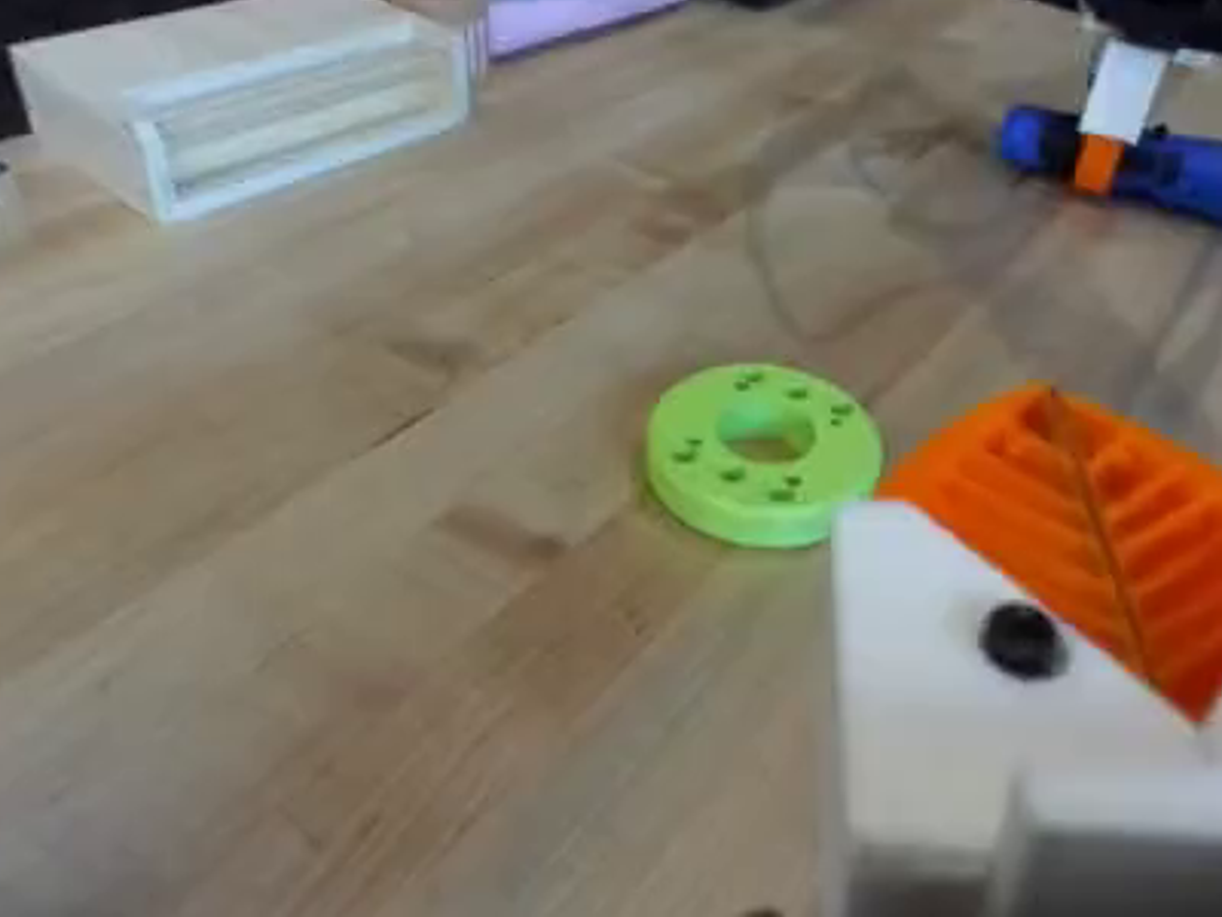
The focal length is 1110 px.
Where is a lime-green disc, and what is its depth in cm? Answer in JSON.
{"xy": [765, 444], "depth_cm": 43.9}
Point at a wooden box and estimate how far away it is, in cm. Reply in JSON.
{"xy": [215, 102], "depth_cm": 54.5}
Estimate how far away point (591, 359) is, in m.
0.484
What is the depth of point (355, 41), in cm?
60.3
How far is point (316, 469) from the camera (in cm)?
41.1
